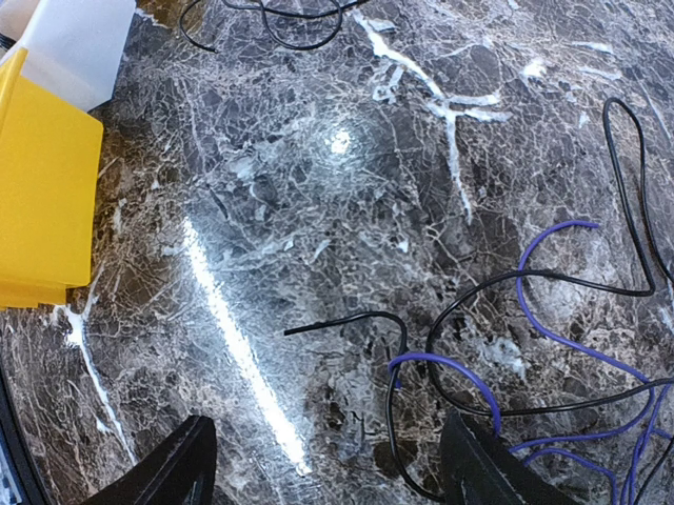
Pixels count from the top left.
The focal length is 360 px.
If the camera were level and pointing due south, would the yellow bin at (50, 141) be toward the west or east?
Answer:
East.
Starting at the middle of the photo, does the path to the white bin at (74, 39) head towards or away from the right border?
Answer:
Away from.
